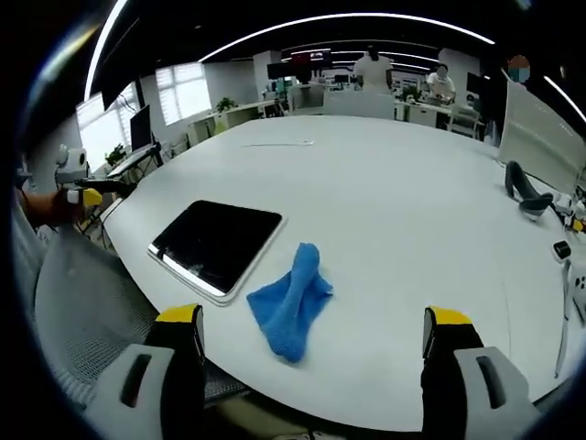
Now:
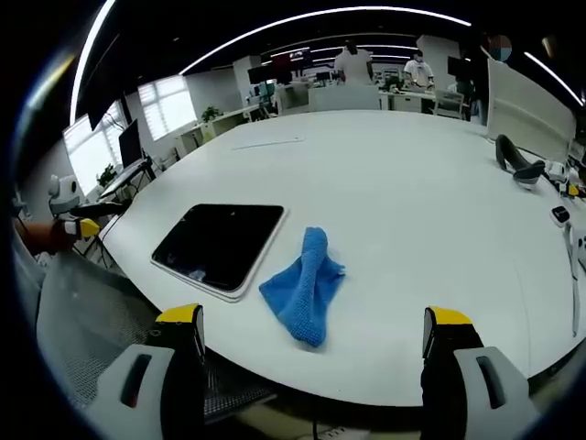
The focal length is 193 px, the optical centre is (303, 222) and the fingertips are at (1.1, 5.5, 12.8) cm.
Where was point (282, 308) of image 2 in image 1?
[266, 321]
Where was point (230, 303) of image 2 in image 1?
[218, 307]
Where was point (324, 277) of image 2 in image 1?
[311, 295]
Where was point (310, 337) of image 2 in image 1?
[290, 354]
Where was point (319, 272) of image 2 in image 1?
[306, 291]
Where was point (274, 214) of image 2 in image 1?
[271, 222]
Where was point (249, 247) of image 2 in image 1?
[244, 251]
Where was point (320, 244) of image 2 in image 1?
[310, 261]
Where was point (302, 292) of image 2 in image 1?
[287, 309]
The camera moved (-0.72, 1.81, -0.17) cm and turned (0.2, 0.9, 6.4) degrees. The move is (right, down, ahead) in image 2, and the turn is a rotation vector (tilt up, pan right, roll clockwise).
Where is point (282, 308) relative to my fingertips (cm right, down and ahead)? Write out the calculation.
Same point in image 1: (266, 321)
Lens distortion: too large to triangulate
Estimated depth ≈ 16.9 cm
Right of the camera ≈ -1.9 cm
Down from the camera ≈ 8.1 cm
Offset = (right, down, depth) - fingertips = (-1.9, 8.1, 16.9) - (1.1, 5.5, 12.8) = (-3.0, 2.6, 4.1) cm
Between the fingers? no
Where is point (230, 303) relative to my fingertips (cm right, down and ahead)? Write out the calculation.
Same point in image 1: (218, 307)
Lens distortion: too large to triangulate
Estimated depth ≈ 19.0 cm
Right of the camera ≈ -8.1 cm
Down from the camera ≈ 9.0 cm
Offset = (right, down, depth) - fingertips = (-8.1, 9.0, 19.0) - (1.1, 5.5, 12.8) = (-9.2, 3.5, 6.2) cm
Between the fingers? no
